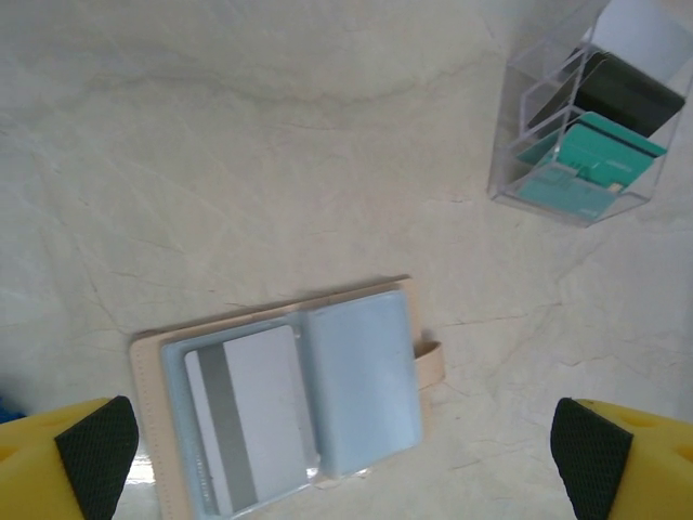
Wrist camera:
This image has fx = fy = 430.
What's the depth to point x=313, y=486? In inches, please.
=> Approx. 9.5 in.
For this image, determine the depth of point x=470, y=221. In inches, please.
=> Approx. 11.0 in.
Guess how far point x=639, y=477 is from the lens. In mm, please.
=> Approx. 68 mm.
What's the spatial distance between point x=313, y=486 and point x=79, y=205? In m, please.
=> Approx. 0.191 m.
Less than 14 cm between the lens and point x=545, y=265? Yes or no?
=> No.
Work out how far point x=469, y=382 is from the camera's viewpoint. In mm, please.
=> Approx. 288 mm.
